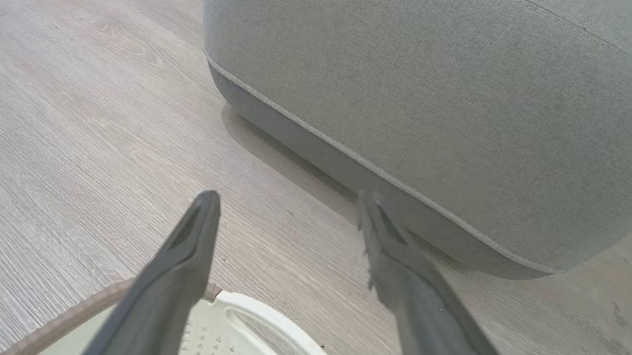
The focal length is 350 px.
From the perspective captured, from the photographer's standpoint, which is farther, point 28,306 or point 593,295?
point 593,295

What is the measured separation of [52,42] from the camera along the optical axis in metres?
0.605

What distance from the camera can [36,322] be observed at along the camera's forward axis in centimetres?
32.9

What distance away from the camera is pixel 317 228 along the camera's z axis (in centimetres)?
51.3

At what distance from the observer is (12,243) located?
0.367 metres

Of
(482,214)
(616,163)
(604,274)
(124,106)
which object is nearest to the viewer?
(616,163)

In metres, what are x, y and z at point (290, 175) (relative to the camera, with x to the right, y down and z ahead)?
(-0.043, -0.004, 0.565)

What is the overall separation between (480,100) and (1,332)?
519mm

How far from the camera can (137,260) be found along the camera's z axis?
15.82 inches

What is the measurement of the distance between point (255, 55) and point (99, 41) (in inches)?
16.33

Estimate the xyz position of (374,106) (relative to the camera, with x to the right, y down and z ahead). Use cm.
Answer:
(6.7, -8.3, 40.5)

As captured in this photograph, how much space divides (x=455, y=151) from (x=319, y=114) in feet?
0.554

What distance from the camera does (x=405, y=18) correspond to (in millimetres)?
349

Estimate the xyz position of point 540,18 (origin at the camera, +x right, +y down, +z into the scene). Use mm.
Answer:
(204, -145, 313)

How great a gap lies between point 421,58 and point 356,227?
271 millimetres

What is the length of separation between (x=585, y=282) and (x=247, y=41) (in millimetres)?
674

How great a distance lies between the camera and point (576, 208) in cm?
35.6

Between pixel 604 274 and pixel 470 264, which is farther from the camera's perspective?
pixel 604 274

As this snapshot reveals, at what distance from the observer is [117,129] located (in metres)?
0.519

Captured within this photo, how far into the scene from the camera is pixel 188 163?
51.9cm

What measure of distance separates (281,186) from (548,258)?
357 millimetres

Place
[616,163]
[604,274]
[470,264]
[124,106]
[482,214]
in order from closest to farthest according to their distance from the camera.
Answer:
[616,163], [482,214], [470,264], [124,106], [604,274]

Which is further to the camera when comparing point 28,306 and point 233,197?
point 233,197
